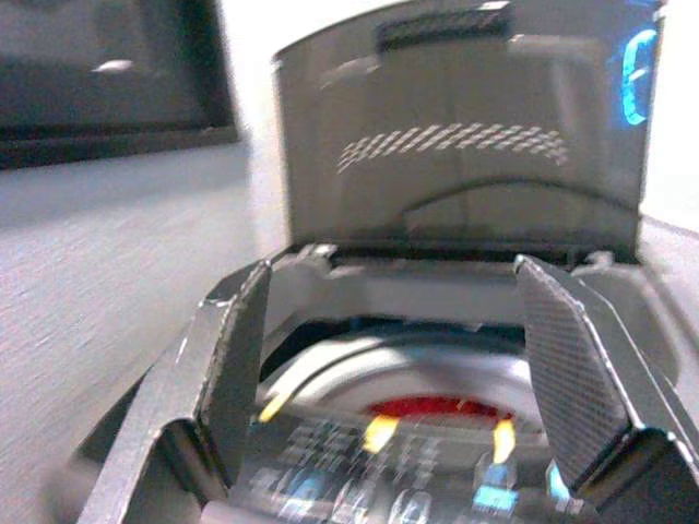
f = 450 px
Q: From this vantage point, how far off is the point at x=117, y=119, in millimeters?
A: Its depth is about 552 millimeters.
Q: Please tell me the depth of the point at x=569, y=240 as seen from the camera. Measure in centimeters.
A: 49.3 centimeters or so.
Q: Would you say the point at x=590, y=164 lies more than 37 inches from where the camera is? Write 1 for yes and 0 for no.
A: 0
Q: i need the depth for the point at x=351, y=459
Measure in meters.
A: The depth is 0.260 meters.
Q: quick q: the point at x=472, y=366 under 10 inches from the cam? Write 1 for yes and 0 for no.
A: 0
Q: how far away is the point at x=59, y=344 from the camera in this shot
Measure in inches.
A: Close to 18.2 inches.
